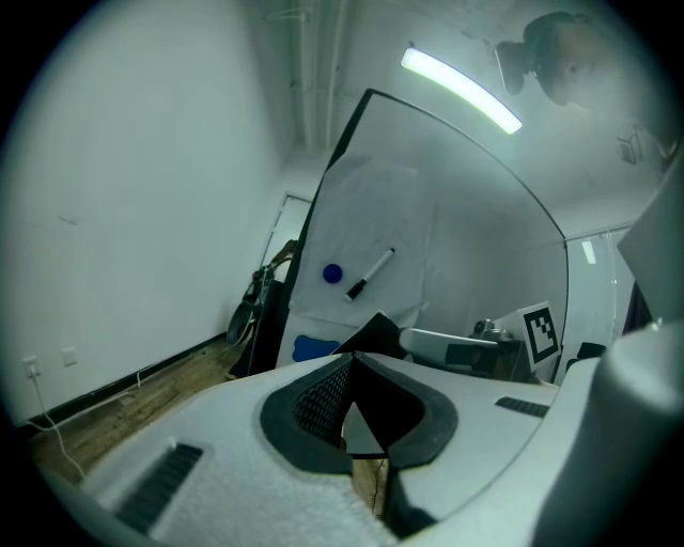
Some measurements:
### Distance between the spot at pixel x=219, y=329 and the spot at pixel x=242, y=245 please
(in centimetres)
Looks like 115.9 centimetres.

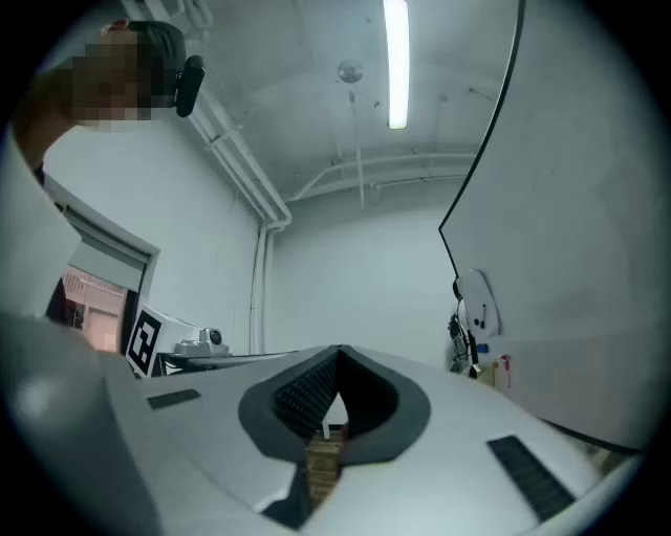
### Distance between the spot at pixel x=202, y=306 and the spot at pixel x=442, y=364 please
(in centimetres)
Looks like 252.5 centimetres.

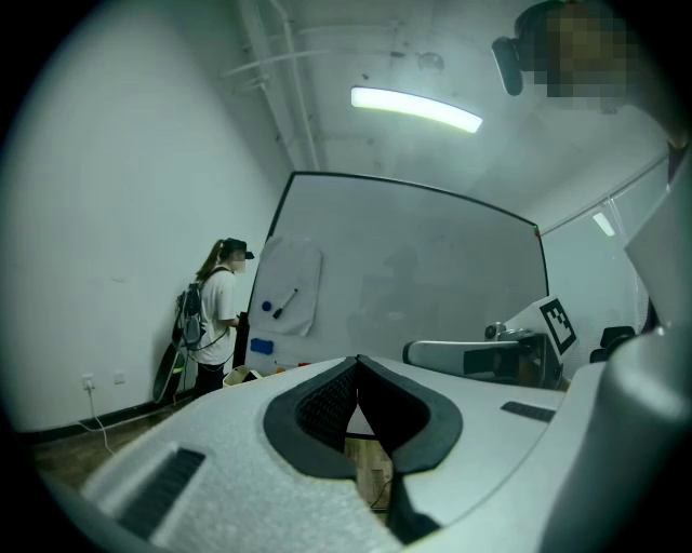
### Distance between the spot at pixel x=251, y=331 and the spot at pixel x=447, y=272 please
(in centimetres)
Looks like 65.6 centimetres.

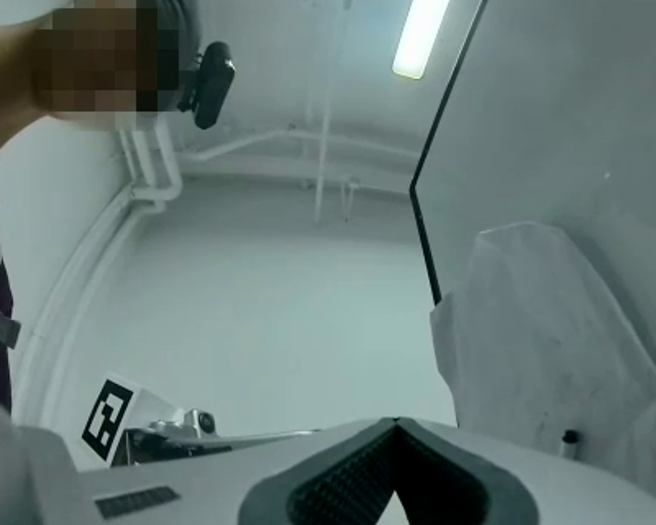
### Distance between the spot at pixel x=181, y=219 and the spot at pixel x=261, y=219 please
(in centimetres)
Looks like 71.7 centimetres.

